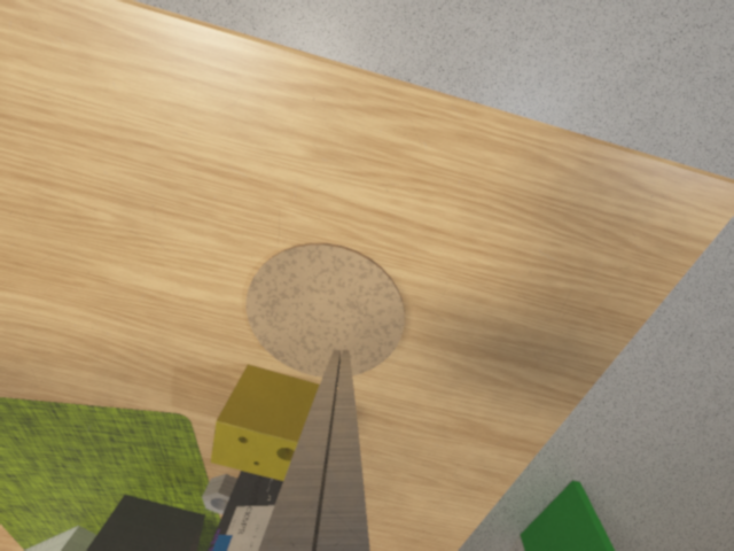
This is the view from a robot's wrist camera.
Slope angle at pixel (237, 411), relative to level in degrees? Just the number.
90
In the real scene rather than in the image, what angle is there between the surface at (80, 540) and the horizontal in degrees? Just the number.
90
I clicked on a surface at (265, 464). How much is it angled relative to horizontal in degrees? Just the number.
0
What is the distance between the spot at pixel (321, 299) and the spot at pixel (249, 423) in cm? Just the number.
9
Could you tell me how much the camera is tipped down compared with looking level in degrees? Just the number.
62
